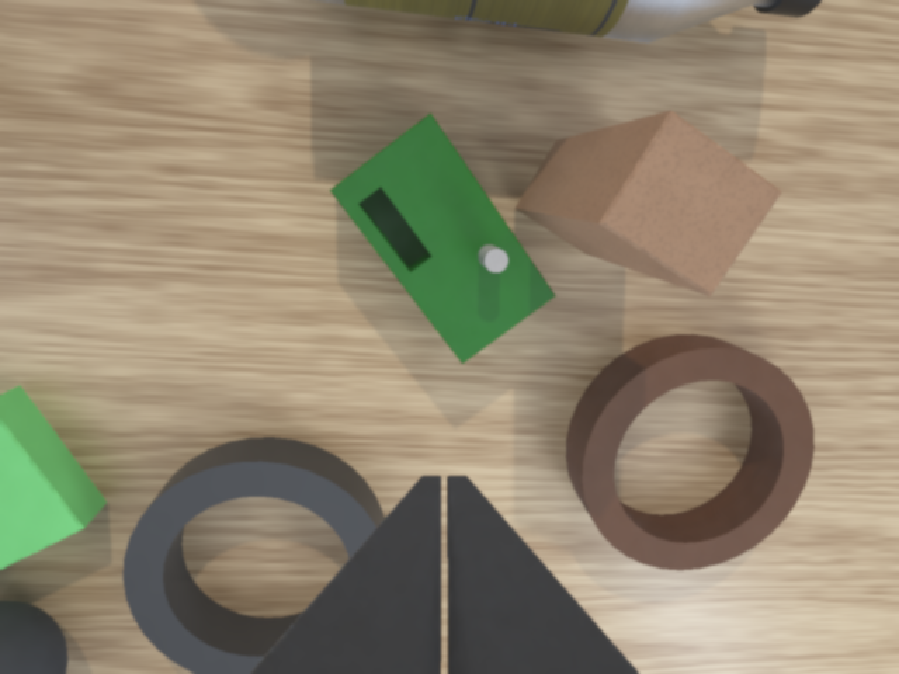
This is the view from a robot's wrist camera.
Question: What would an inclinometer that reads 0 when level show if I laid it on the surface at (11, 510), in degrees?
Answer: 0°

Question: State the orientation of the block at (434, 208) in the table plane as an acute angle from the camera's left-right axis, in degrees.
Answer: 54°

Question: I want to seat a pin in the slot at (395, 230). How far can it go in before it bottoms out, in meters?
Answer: 0.02 m

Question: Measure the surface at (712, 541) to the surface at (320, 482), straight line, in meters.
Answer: 0.17 m

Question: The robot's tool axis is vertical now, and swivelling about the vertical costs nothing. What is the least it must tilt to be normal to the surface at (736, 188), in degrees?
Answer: 0°

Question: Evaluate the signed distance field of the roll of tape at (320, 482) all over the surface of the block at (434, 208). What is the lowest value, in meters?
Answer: 0.07 m

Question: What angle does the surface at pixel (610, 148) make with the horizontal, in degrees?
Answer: 90°

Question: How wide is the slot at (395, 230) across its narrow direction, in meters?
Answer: 0.01 m

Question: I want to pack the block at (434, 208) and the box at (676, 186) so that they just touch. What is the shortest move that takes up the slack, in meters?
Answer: 0.01 m

